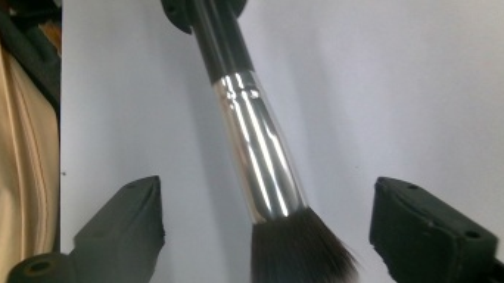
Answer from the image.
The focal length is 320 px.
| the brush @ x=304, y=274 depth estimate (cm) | 10.3 |
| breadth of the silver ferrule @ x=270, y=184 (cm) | 1.7 |
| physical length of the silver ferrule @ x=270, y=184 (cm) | 5.0 |
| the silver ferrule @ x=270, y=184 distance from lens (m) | 0.104 |
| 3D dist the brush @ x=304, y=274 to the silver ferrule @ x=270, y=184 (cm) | 3.1 |
